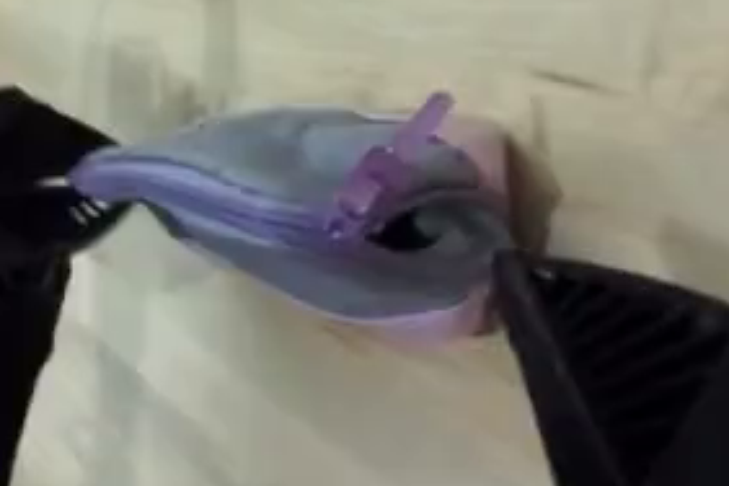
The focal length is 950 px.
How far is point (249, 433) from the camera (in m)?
0.482
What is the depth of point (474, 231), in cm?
32.3
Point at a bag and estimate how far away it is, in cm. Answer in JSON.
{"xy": [339, 200], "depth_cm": 30.0}
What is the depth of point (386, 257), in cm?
31.7
